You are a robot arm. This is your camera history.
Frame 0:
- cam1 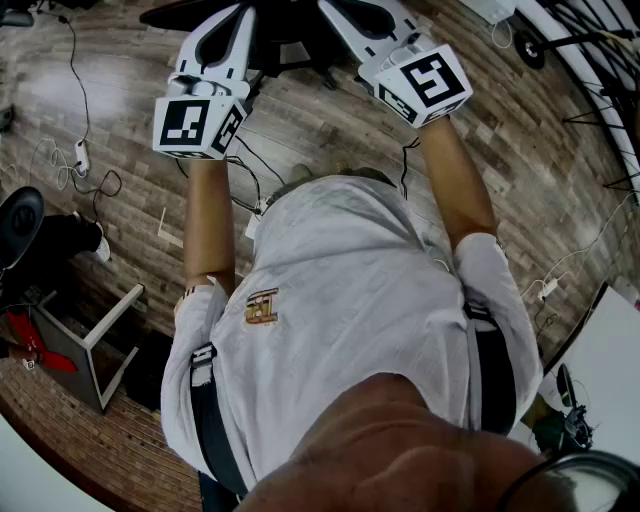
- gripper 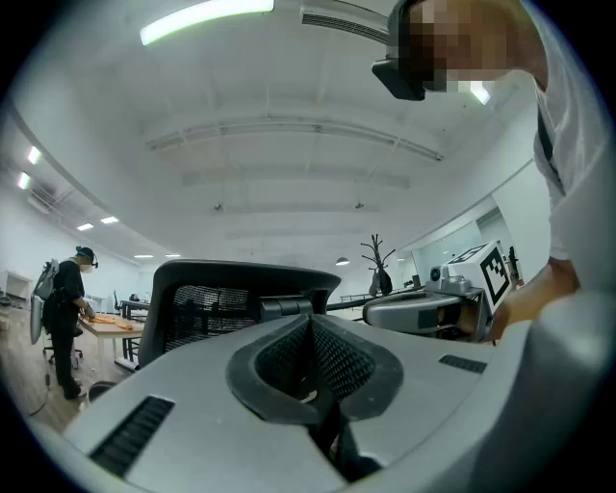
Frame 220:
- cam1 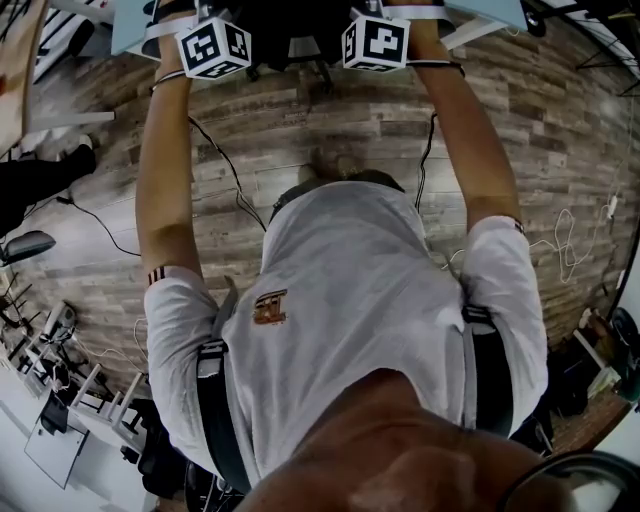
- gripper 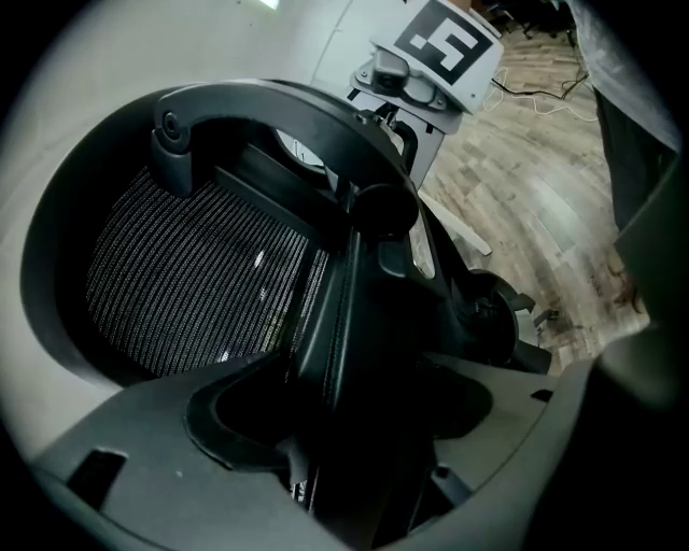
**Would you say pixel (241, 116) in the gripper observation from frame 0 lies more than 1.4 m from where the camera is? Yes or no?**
Yes.

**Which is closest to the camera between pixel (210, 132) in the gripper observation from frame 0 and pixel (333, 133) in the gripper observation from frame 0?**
pixel (210, 132) in the gripper observation from frame 0

